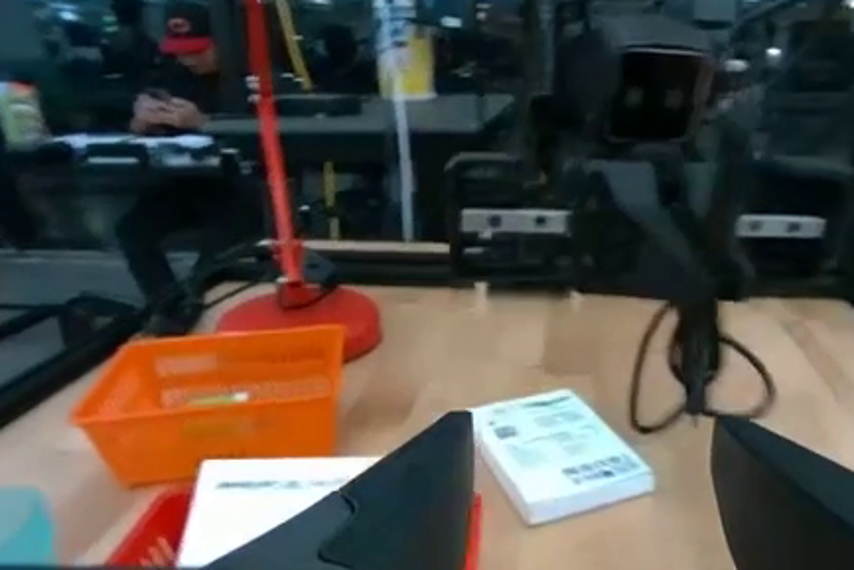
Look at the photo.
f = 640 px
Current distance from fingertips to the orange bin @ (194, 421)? 34.3 cm
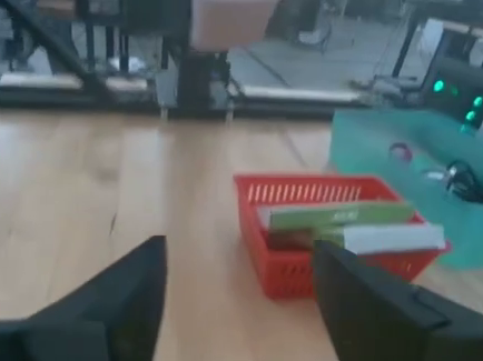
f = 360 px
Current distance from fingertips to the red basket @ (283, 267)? 15.1 cm
